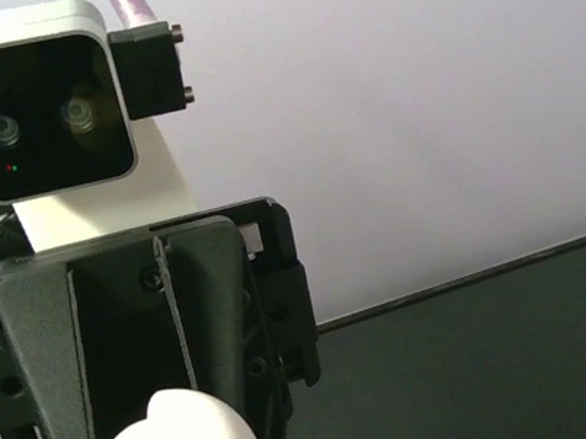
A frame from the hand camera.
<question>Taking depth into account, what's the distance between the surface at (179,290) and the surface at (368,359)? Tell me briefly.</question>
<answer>Between the surface at (179,290) and the surface at (368,359), the distance is 531 mm.</answer>
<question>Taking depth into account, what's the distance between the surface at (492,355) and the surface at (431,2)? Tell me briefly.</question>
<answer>Between the surface at (492,355) and the surface at (431,2), the distance is 364 mm.</answer>
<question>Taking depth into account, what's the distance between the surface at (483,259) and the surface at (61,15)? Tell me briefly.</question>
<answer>Between the surface at (483,259) and the surface at (61,15), the distance is 734 mm.</answer>
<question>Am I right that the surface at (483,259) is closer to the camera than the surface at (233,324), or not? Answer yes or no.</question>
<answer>no</answer>
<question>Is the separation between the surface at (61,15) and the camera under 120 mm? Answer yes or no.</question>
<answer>no</answer>
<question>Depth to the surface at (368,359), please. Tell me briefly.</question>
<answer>In camera coordinates, the surface at (368,359) has a depth of 665 mm.</answer>
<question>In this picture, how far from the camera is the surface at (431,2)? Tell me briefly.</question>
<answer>Relative to the camera, the surface at (431,2) sits at a depth of 650 mm.</answer>
